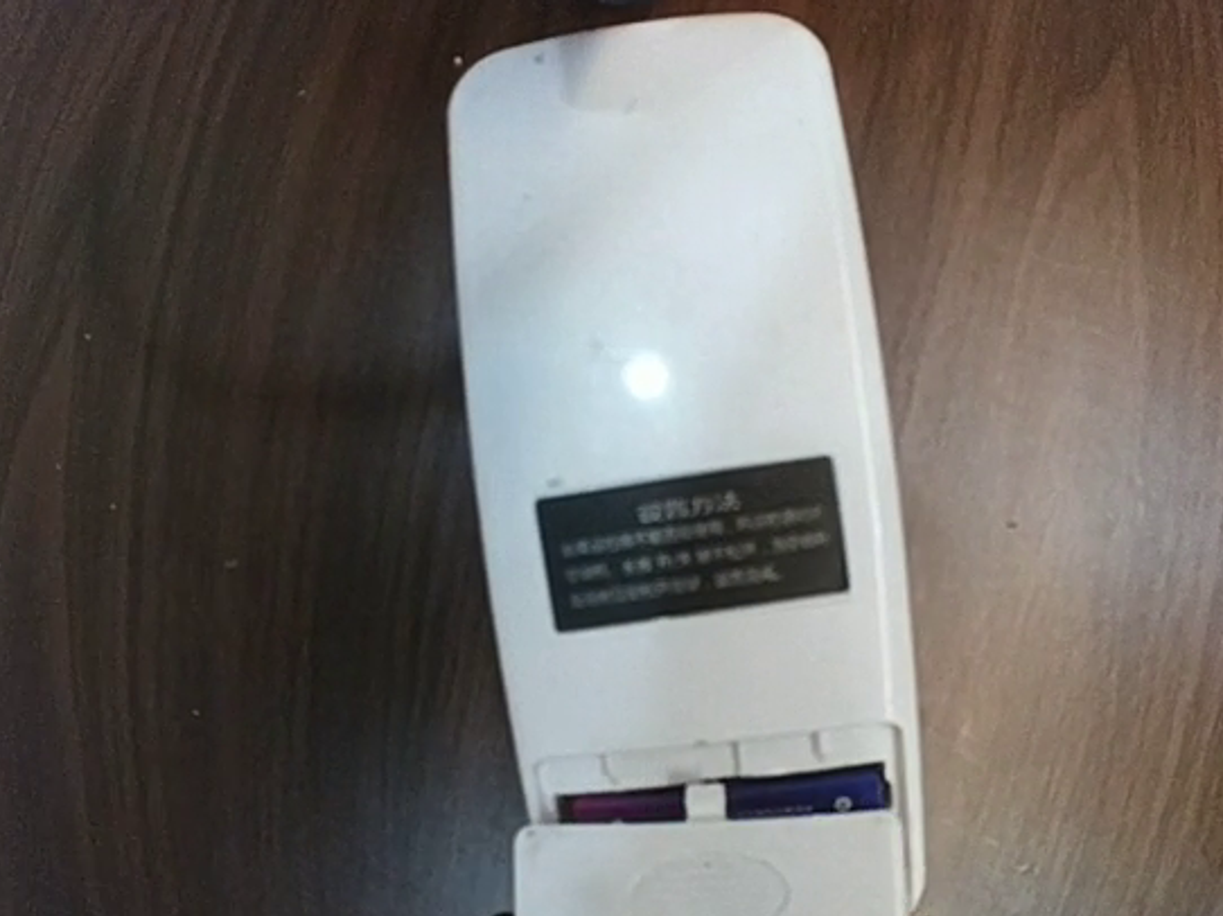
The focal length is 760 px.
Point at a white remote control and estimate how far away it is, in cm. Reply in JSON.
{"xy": [662, 337], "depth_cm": 8.9}
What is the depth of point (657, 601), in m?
0.09
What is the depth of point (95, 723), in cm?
11.7
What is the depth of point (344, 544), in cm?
11.2
